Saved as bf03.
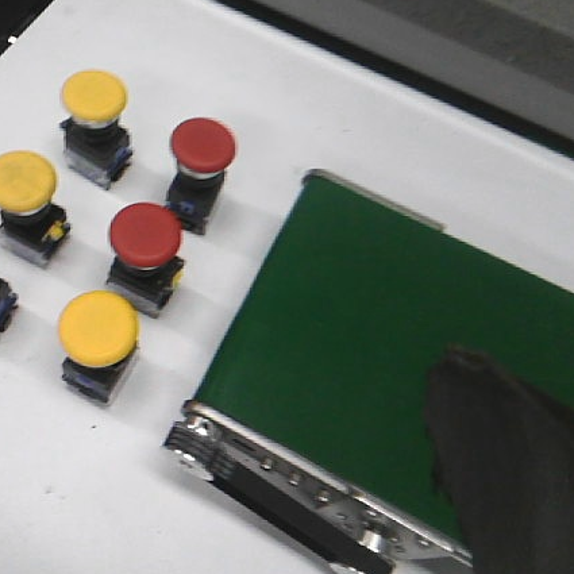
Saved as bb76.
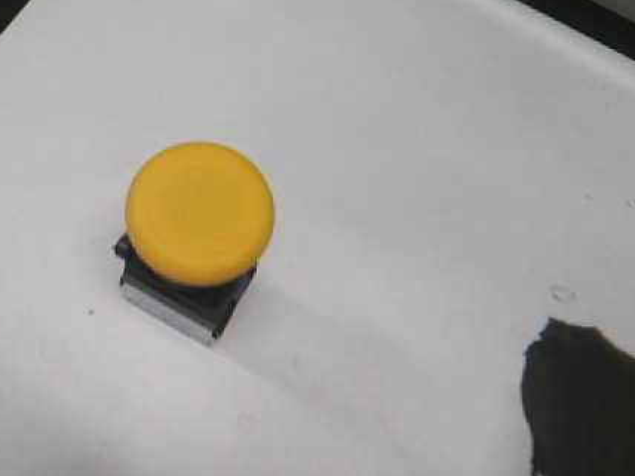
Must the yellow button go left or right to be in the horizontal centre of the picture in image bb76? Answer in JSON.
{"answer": "right"}
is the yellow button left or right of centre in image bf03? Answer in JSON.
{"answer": "left"}
